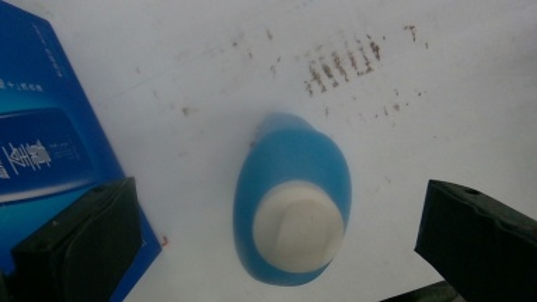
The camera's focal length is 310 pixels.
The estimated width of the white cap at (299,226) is 3.2 cm.
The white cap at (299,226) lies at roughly 10.8 cm from the camera.
